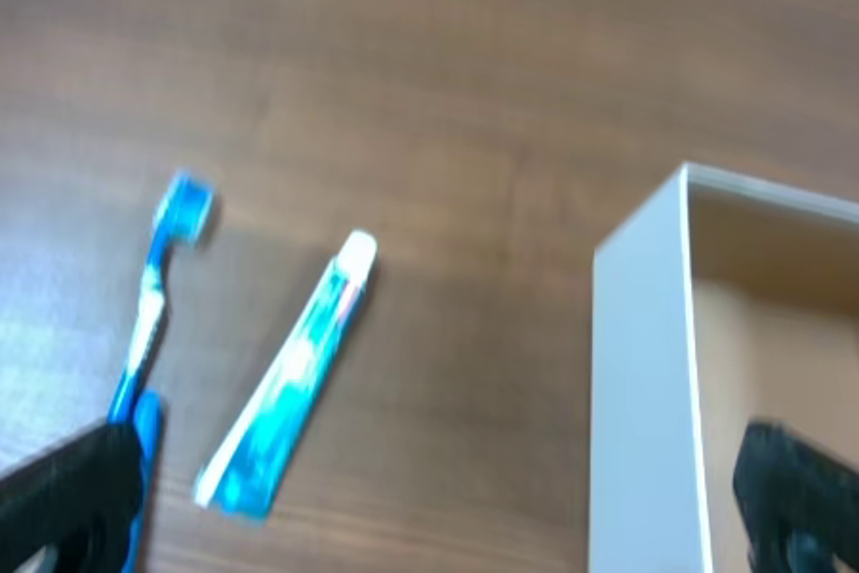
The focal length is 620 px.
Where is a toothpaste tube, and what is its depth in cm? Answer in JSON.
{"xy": [240, 476], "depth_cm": 28.3}
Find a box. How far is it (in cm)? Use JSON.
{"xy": [816, 313], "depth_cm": 39.7}
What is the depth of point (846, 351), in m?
0.39
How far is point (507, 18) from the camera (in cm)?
46.3
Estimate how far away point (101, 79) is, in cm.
36.8
